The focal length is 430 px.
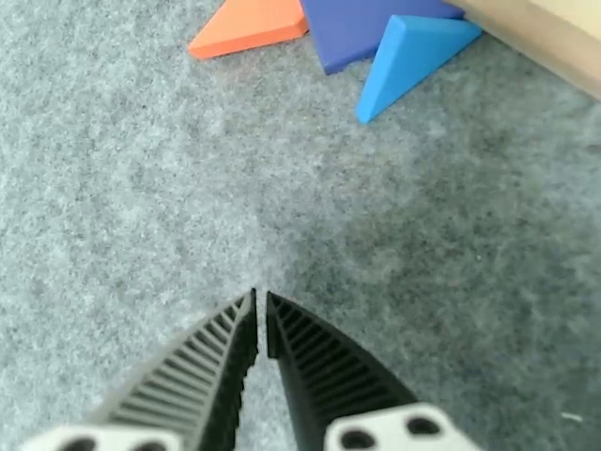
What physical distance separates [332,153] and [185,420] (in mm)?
86

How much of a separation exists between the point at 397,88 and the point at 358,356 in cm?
7.5

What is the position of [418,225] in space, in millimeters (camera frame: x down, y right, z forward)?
(2, 36, 121)

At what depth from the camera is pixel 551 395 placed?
10.5 centimetres

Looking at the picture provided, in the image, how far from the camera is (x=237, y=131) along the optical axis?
0.485 ft

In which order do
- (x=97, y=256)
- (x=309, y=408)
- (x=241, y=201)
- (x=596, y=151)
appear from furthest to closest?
(x=97, y=256) → (x=241, y=201) → (x=596, y=151) → (x=309, y=408)

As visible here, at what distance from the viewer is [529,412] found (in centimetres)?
10.6

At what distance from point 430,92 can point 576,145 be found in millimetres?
40

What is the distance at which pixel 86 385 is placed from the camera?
0.515ft

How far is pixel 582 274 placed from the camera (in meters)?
0.105

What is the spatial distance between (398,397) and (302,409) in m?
0.018

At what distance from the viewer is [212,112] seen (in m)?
0.153

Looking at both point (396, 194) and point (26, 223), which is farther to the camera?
point (26, 223)

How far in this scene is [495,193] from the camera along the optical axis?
11.5cm

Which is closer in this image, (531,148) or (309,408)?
(309,408)

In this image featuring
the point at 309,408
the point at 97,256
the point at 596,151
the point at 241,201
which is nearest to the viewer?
the point at 309,408

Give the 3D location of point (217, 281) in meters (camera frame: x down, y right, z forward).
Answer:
(0.020, -0.024, 0.142)

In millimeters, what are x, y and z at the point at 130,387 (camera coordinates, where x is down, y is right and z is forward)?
(33, -31, 83)

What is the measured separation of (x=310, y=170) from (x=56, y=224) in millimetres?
109

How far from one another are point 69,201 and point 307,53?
111 millimetres

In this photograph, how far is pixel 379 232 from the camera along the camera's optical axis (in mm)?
125

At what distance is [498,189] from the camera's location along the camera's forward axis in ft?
0.377

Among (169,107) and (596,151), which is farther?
(169,107)
